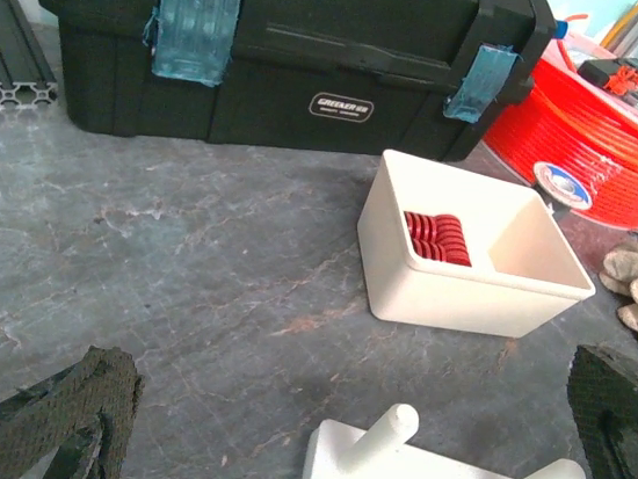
Q: is the white bin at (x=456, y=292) left of the jaws
A: no
